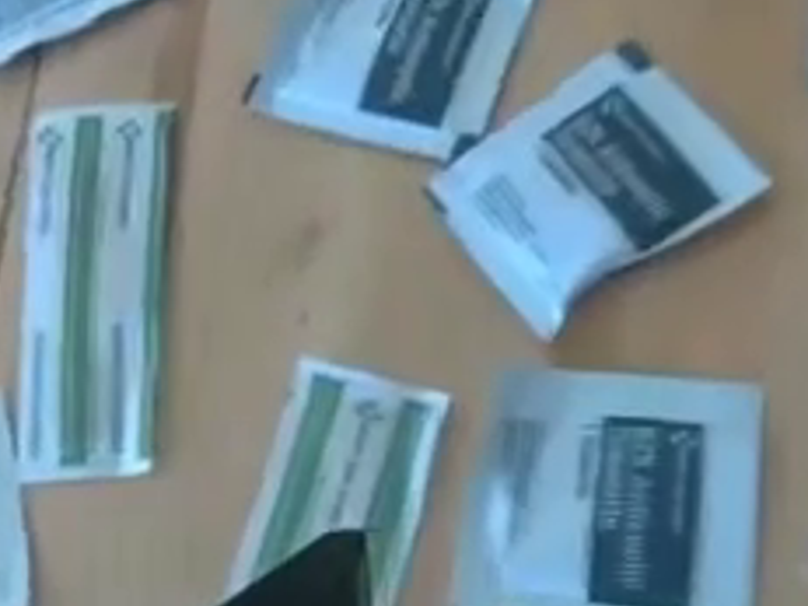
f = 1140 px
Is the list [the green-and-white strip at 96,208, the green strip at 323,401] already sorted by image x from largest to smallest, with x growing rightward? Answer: No.
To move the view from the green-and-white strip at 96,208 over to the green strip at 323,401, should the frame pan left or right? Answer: Right.
